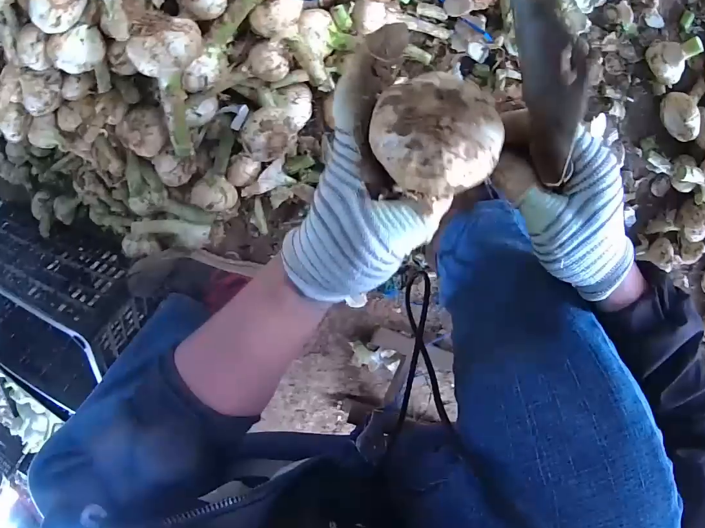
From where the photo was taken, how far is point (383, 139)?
17.9 cm

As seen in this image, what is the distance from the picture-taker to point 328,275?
8.45 inches

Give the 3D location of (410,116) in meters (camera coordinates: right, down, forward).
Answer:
(0.027, -0.066, 0.170)

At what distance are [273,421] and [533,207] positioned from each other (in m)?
0.777

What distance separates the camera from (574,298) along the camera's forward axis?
9.46 inches

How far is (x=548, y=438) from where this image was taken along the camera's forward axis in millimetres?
176

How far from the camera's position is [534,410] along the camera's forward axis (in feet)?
0.648

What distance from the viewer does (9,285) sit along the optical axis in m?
0.441

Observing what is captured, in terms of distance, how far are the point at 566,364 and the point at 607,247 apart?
7.3 cm

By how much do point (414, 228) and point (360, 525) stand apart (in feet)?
0.755

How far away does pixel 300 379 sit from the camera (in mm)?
740

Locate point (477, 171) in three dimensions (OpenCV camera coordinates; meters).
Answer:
(0.058, -0.042, 0.173)

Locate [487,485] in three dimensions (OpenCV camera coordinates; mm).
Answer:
(72, 117, 177)

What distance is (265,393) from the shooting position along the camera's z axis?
29.0 centimetres

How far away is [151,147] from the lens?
0.372 meters

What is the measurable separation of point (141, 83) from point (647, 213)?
0.645 metres
